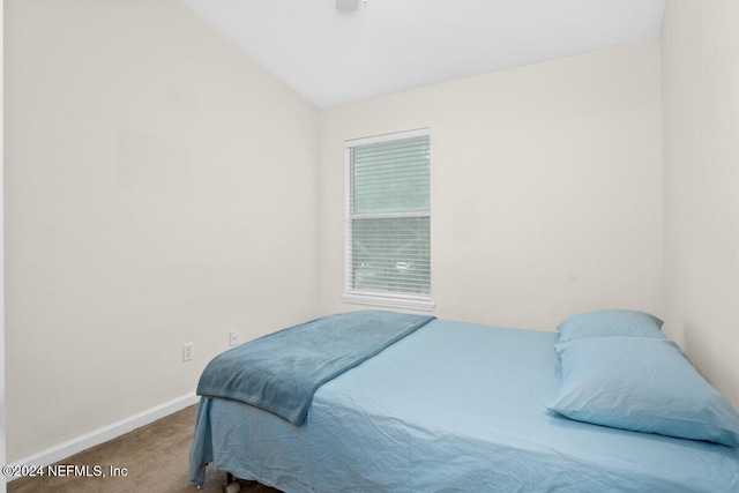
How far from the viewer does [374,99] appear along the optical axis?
3619 mm

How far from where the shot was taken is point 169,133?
2.52 m

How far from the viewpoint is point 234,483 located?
168cm

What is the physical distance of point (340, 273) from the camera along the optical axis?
12.6 ft

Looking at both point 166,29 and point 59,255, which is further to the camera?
point 166,29

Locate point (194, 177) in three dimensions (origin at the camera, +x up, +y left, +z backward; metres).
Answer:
(0.51, 1.30, -2.70)

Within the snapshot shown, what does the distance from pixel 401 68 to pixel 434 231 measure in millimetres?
1452

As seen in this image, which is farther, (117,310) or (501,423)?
(117,310)

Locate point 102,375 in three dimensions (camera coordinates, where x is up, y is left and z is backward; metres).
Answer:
(-0.77, 1.60, -2.17)

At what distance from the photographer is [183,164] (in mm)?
2613

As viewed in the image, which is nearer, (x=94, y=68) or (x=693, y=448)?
(x=693, y=448)

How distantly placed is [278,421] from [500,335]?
1451mm

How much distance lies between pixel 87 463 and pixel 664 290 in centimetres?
370

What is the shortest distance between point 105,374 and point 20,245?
872 millimetres

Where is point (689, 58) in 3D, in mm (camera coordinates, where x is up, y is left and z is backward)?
(897, -1527, -1734)

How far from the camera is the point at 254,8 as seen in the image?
2.66m

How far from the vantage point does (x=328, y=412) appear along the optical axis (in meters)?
1.38

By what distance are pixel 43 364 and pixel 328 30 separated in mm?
2839

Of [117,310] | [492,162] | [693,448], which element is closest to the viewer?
[693,448]

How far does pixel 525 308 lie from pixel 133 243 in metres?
2.89

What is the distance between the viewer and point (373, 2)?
252cm

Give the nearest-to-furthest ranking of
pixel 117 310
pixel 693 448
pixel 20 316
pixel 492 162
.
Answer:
pixel 693 448 < pixel 20 316 < pixel 117 310 < pixel 492 162

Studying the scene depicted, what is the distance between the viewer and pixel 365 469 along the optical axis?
1.28 m
